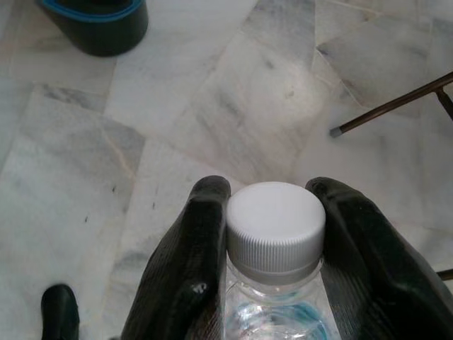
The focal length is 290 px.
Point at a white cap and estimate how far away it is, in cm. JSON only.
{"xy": [276, 219], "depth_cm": 7.7}
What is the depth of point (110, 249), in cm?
68.3
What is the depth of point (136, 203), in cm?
71.0
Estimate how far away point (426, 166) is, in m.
0.837
